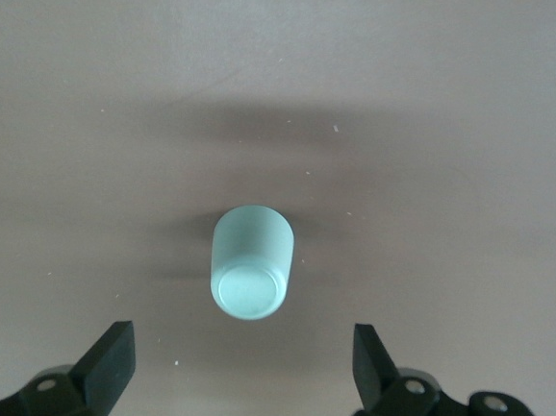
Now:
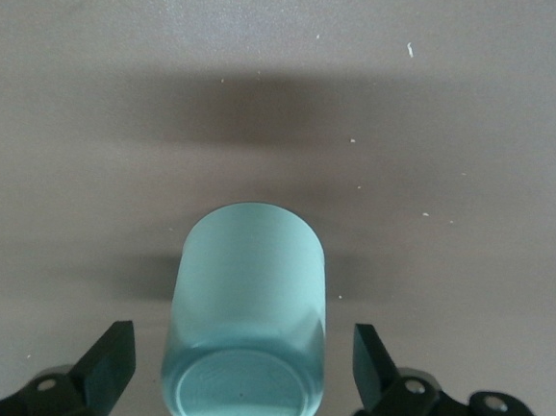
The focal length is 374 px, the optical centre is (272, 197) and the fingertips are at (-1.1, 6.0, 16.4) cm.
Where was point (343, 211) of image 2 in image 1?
[309, 211]
